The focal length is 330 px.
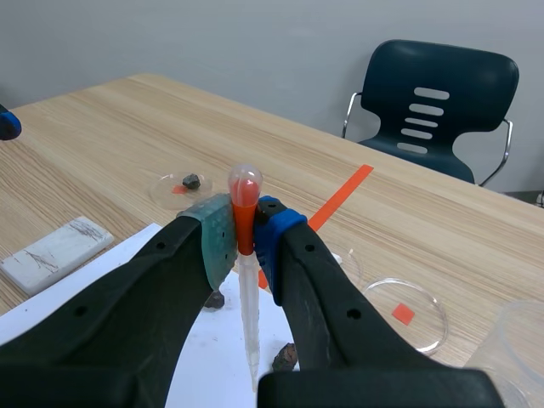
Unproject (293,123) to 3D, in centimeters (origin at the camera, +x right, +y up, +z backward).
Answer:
(3.5, 16.5, -70.0)

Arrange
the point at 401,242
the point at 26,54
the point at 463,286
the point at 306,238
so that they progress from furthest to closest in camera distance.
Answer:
1. the point at 26,54
2. the point at 401,242
3. the point at 463,286
4. the point at 306,238

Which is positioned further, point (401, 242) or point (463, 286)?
point (401, 242)

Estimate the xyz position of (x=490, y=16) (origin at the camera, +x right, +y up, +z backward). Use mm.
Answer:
(660, 576, -1017)

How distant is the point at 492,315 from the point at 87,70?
127.2 cm

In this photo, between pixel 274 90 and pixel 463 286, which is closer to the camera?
pixel 463 286

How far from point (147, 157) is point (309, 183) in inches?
10.91

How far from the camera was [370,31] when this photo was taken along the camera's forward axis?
3.465 ft

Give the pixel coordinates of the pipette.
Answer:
(247, 293)

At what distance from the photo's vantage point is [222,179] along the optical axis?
52.6 cm

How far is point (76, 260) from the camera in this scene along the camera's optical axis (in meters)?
0.370

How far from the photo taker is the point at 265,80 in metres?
1.167

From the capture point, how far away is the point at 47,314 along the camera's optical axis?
1.063 ft

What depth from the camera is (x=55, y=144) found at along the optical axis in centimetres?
57.7

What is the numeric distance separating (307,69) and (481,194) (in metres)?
0.785

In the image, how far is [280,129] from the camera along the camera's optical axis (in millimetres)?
675

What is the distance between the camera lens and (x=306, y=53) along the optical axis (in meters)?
1.107
